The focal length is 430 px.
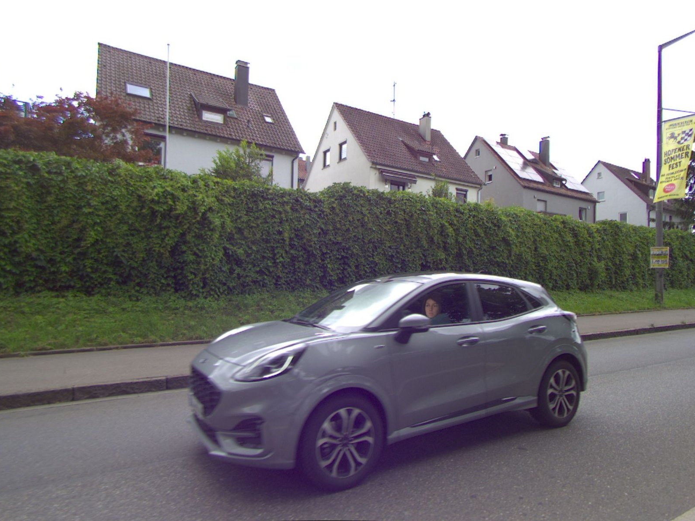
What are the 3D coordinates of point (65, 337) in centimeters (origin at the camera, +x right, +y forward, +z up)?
(-500, 739, -131)

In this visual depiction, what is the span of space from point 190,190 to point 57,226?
113 inches

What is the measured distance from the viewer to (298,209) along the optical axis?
12.0m

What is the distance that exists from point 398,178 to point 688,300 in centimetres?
1618

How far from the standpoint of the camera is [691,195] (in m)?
36.1

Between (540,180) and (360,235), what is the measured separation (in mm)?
29350

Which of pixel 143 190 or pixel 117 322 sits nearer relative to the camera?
pixel 117 322

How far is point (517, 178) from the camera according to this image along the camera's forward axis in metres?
34.9

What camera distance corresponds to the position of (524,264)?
16.8 m

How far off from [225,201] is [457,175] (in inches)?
915

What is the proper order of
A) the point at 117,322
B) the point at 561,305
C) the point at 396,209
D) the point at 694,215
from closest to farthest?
the point at 561,305 < the point at 117,322 < the point at 396,209 < the point at 694,215

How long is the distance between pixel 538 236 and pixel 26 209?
16920 mm

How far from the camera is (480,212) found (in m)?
15.6

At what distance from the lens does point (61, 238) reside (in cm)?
901

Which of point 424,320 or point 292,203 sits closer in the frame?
point 424,320

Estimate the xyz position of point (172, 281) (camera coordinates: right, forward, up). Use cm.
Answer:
(-416, 999, -48)

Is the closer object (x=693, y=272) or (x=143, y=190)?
(x=143, y=190)

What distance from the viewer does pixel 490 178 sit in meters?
37.3

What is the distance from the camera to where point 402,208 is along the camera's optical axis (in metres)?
13.9

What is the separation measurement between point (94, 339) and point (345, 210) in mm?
7418

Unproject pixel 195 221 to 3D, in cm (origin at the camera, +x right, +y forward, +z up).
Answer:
(-369, 1021, 92)

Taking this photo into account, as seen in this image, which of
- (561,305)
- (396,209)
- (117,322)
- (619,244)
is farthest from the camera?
(619,244)

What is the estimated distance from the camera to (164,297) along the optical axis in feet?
31.3
